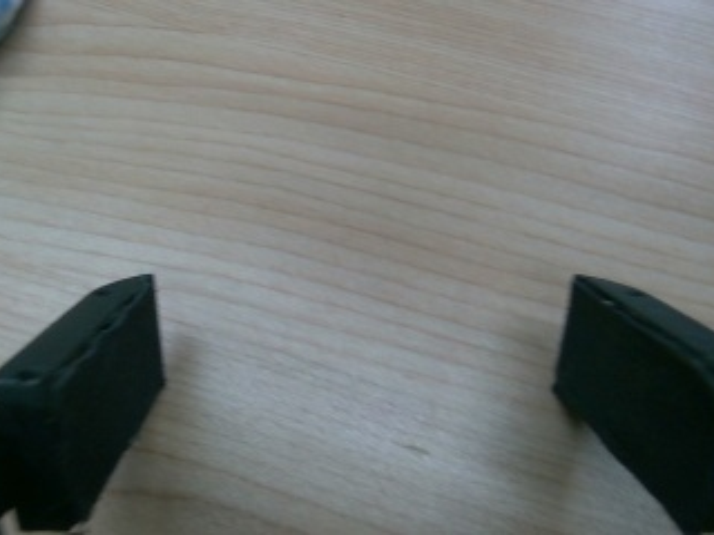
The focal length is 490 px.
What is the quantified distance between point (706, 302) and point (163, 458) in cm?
12.0

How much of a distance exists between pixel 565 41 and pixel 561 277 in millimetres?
81

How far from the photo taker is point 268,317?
4.08 inches

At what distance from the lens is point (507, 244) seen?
116 millimetres

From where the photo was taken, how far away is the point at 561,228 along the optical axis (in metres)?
0.119

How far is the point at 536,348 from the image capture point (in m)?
0.105

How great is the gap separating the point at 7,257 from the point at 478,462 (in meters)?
0.112

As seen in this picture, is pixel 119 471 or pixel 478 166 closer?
pixel 119 471

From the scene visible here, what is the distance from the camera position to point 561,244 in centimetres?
11.7

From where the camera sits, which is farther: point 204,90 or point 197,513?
point 204,90

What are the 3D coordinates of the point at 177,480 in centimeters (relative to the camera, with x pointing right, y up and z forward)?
(-3.4, -4.0, 8.8)

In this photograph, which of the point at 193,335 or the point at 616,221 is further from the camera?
the point at 616,221

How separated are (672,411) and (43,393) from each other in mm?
80

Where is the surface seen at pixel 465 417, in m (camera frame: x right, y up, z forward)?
(0.021, -0.030, 0.098)

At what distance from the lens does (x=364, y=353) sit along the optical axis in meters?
0.102

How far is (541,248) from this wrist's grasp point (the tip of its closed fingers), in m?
0.045

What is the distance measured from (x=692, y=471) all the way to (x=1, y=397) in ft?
0.283

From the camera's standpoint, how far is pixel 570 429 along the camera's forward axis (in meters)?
0.099

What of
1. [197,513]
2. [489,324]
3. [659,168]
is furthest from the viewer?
[659,168]

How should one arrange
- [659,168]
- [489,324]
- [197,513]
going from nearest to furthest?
[197,513]
[489,324]
[659,168]

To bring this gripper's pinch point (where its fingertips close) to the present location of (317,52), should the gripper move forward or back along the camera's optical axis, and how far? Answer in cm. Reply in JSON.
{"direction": "forward", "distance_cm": 2.9}

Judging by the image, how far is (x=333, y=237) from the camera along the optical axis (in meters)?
0.114

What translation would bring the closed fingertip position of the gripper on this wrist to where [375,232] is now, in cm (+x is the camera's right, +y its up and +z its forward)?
(0.5, 1.7, 0.3)

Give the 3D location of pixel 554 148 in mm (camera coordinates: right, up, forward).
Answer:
(51, 31, 131)

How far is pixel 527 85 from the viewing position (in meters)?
0.141

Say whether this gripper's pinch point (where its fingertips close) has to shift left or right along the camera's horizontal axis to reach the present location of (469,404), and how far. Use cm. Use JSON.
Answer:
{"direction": "right", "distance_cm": 2.3}

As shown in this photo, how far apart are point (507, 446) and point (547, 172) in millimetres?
69
